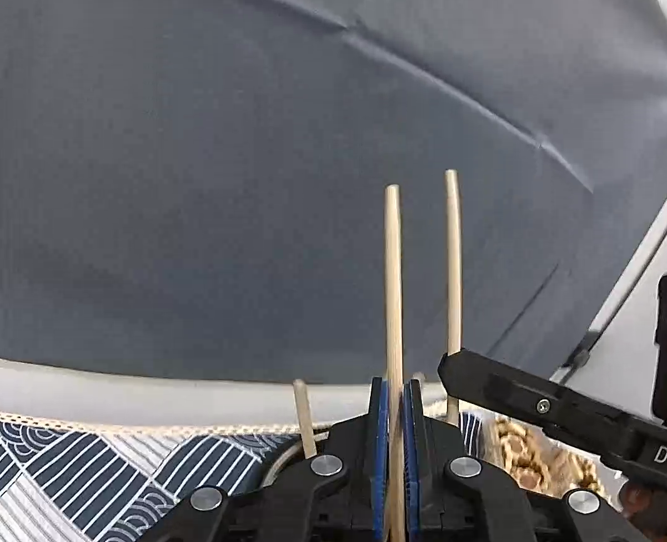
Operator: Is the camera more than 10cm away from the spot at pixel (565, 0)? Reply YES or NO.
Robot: YES
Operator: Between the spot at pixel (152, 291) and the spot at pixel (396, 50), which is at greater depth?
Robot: the spot at pixel (152, 291)
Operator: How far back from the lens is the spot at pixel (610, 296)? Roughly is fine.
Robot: 56cm
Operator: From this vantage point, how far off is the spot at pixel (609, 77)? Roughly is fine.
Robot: 28cm
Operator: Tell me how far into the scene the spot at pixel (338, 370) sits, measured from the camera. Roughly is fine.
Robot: 38cm
